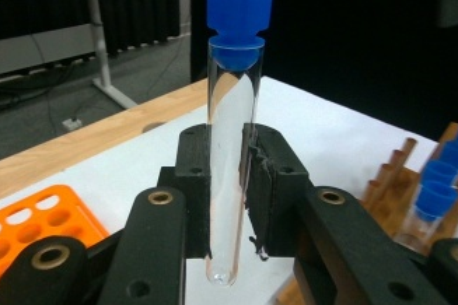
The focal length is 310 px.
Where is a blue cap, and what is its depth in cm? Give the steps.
Pixel: (439, 195)
Endpoints: (431, 220), (441, 184)
Apparent size = √((441 - 431)² + (220 - 184)²) = 37 px
Physical size ≈ 2.1 cm
Depth = focal length × physical size / apparent size = 310 × 2.1 / 37 = 17.6 cm
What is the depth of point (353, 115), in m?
0.47
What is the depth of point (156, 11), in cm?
239.5
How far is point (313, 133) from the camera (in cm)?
43.1
